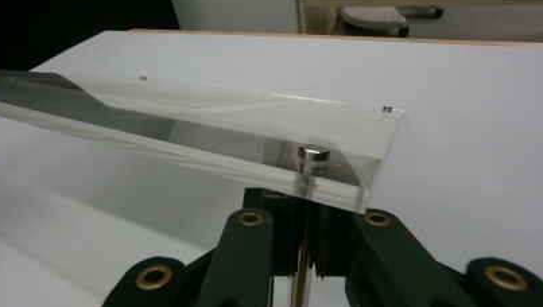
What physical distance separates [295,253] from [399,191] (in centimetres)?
15.0

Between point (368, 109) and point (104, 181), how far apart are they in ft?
0.82

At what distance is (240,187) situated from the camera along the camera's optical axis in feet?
0.76

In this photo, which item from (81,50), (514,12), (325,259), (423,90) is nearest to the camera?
(325,259)

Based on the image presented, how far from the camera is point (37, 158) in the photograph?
30.3 cm

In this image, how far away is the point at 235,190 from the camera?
0.752 ft

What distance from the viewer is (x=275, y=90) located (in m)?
0.33

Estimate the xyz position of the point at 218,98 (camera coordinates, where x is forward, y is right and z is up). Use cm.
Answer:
(32.9, -5.9, 6.1)

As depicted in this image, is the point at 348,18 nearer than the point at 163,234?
No

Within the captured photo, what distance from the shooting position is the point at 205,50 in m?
0.44

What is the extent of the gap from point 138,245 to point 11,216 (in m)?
0.13

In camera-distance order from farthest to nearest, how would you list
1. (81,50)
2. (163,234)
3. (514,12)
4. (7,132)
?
(514,12) → (81,50) → (7,132) → (163,234)

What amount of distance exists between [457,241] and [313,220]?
14.0cm

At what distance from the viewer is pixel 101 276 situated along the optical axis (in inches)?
7.56

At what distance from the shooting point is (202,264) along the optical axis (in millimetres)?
64

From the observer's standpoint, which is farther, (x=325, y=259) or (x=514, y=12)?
(x=514, y=12)

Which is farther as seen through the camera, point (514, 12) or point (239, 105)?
point (514, 12)

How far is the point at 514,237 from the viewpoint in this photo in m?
0.17

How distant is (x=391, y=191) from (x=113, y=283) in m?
0.20

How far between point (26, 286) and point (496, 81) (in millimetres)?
423

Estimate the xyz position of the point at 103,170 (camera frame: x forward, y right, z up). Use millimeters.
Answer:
(272, -158, -16)

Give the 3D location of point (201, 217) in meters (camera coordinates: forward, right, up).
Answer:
(0.215, -0.052, -0.047)

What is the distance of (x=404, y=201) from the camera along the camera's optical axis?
0.656ft
